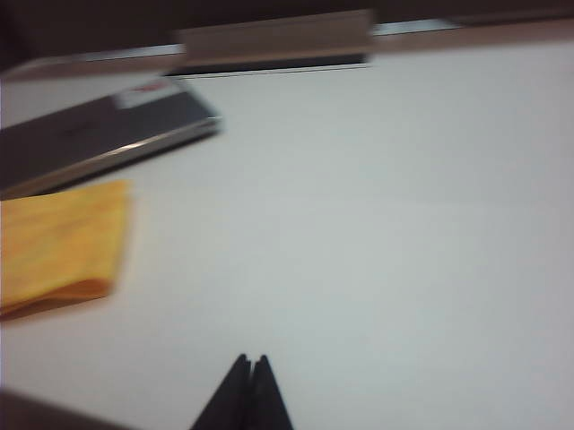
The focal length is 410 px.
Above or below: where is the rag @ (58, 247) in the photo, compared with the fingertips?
Above
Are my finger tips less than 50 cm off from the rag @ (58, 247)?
Yes
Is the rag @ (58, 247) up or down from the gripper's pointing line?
Down
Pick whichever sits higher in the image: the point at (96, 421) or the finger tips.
The finger tips
